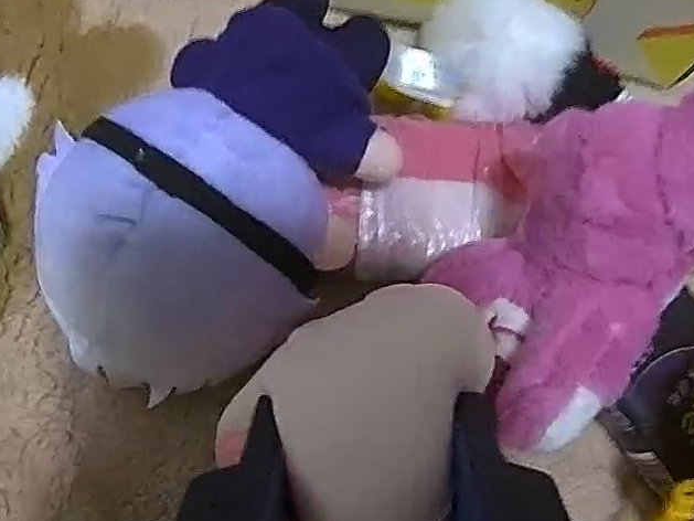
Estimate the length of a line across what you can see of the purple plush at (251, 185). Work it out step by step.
True span ≈ 9.1 cm
Edges: (55, 321), (370, 103)
Apparent span = √((370 - 55)² + (321 - 103)²) = 383 px
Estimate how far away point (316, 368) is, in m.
0.12
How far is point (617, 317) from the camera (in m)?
0.13
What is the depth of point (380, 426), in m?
0.11
